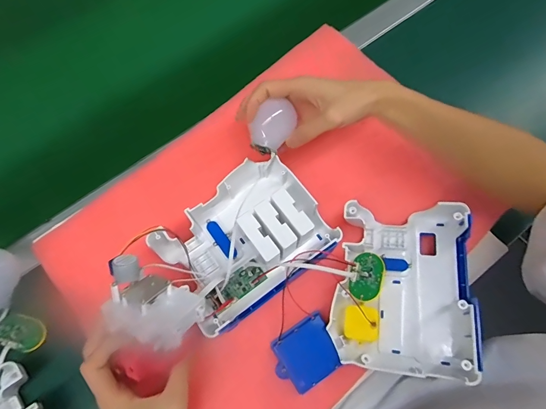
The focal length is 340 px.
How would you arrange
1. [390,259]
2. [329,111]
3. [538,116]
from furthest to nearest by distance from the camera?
[538,116] > [390,259] > [329,111]

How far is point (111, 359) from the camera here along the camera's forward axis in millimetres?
304

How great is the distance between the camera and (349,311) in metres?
0.374

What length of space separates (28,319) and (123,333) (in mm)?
174

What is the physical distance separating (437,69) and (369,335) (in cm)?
107.1

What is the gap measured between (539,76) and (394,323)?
939mm

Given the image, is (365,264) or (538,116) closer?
(365,264)

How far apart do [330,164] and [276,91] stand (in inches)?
5.86

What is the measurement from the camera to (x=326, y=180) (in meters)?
0.477

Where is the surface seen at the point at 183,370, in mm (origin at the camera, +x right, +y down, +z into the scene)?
(-90, 167, 339)

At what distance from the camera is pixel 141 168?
44.5 cm

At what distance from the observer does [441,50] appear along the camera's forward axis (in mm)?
1083

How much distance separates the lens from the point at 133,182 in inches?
17.25

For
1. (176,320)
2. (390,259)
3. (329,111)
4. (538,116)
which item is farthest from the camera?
(538,116)

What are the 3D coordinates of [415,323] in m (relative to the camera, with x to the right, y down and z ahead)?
(0.161, 0.135, 0.380)

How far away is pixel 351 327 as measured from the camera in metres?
0.372

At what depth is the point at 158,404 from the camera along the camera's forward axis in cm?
31.5

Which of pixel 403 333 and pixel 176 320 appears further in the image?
pixel 403 333

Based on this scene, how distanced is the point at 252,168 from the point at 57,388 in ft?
1.148

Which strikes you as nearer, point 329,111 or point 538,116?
point 329,111

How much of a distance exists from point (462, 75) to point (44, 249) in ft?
4.046

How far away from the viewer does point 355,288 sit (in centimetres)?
37.1

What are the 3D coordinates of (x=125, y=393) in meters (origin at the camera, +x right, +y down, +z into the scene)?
(-0.133, 0.171, 0.303)
